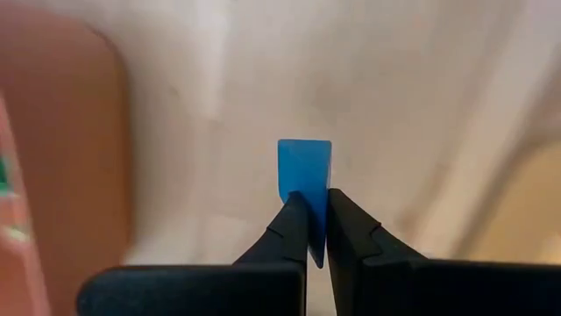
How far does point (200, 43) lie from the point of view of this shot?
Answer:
It's about 21.3 cm away.
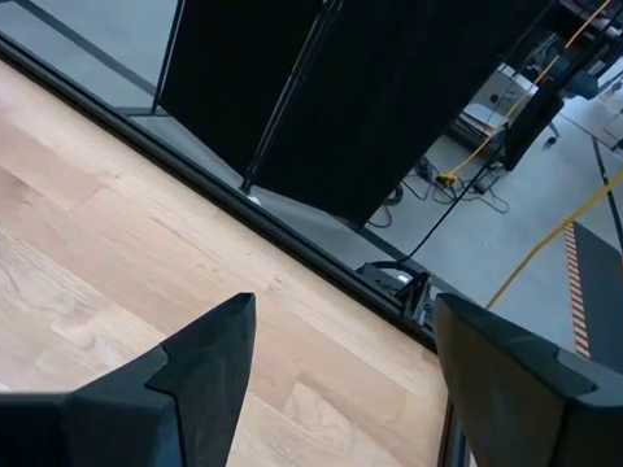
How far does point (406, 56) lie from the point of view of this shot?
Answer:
It's about 129.3 cm away.
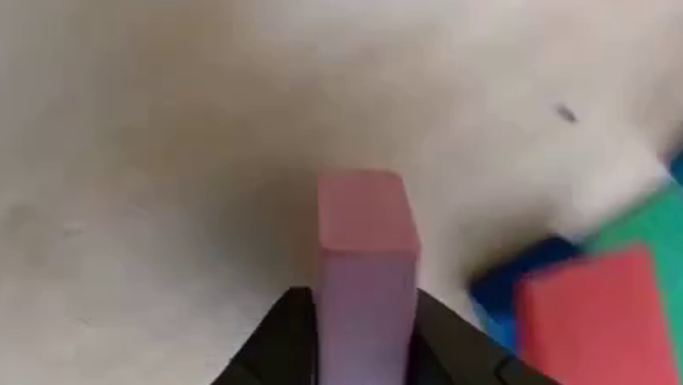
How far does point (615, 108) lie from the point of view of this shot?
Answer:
It's about 12.3 cm away.
